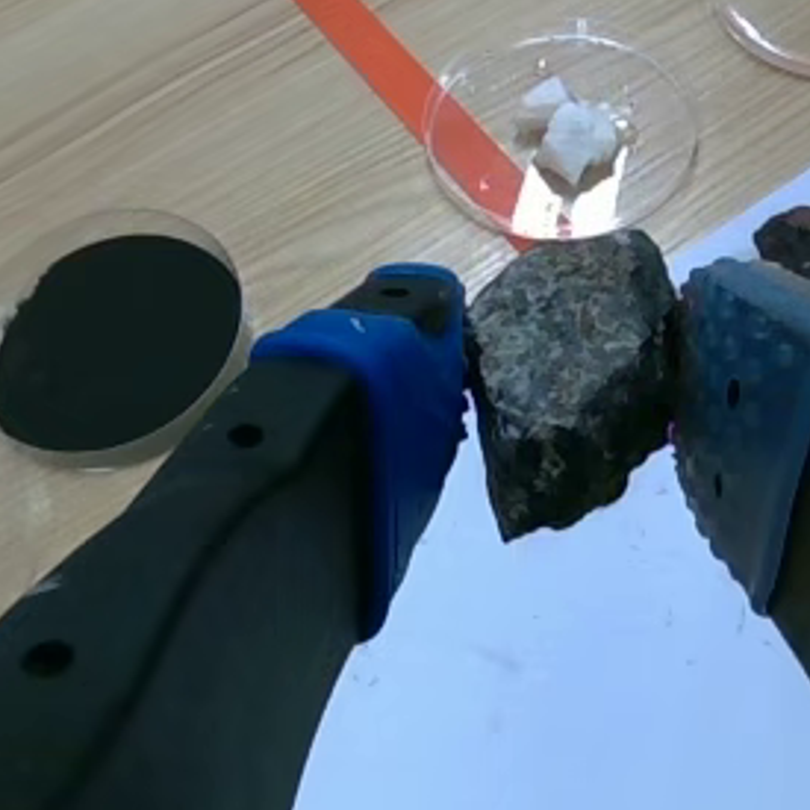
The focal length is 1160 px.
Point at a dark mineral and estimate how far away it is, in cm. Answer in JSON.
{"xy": [569, 331], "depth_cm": 14.4}
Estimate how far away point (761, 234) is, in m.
0.353
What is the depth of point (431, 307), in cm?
13.5
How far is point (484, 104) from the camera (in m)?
0.403
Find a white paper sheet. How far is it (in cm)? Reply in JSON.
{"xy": [584, 796], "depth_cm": 28.4}
